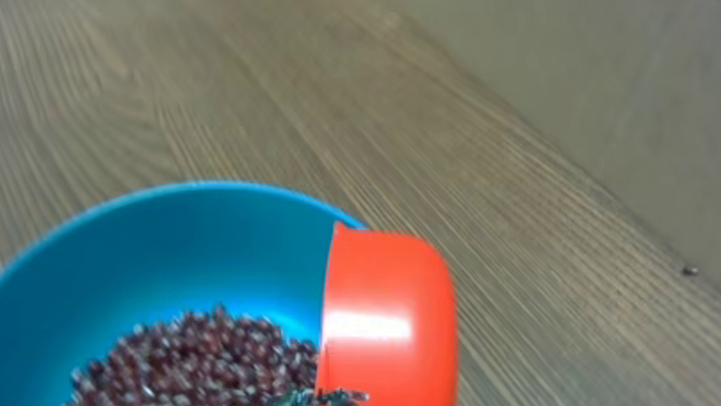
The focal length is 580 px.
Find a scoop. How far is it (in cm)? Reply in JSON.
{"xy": [390, 337], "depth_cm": 12.5}
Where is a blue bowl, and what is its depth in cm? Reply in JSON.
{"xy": [187, 246], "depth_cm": 25.1}
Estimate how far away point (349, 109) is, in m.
0.44
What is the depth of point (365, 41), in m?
0.51
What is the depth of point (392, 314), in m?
0.13
